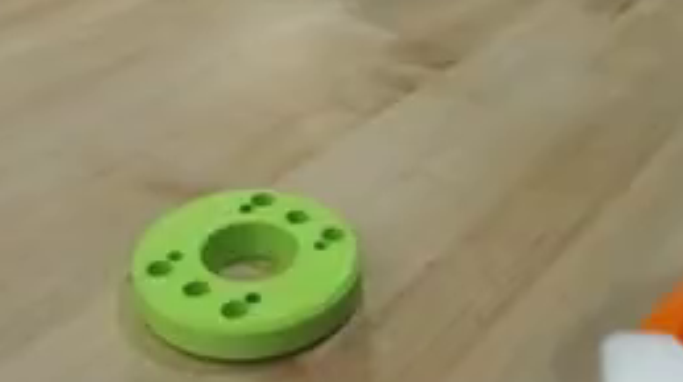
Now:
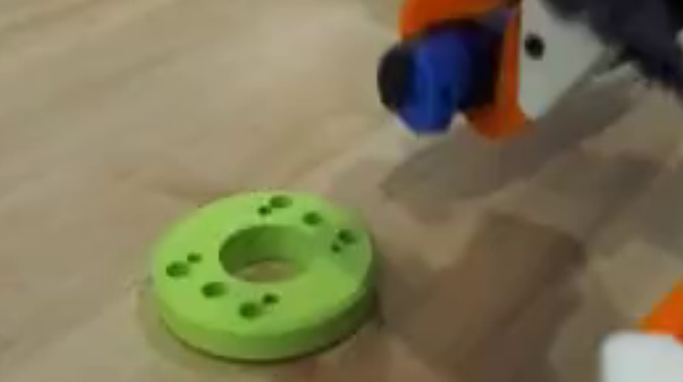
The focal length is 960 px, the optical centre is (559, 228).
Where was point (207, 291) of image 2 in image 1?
[188, 290]
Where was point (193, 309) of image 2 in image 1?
[174, 308]
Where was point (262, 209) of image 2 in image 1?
[243, 207]
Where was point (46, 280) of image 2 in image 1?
[24, 280]
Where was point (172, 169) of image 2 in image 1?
[153, 167]
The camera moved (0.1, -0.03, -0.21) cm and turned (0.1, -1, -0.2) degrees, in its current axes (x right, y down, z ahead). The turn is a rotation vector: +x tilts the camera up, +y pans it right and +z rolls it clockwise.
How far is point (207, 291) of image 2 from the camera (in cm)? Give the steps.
Match in image 1: (188, 290)
Lens distortion: small
Corrected for the turn = (188, 290) rotated by (-0.1, 1, 0.2) degrees = (207, 290)
Shift in y = 290 - 291 = -1 px, too small to triangulate
Depth by eye ≈ 37.3 cm
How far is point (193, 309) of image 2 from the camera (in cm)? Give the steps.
Match in image 1: (174, 308)
Lens distortion: small
Corrected for the turn = (174, 308) rotated by (-0.1, 1, 0.2) degrees = (193, 308)
Shift in y = 308 - 309 = -1 px, too small to triangulate
Depth by eye ≈ 36.3 cm
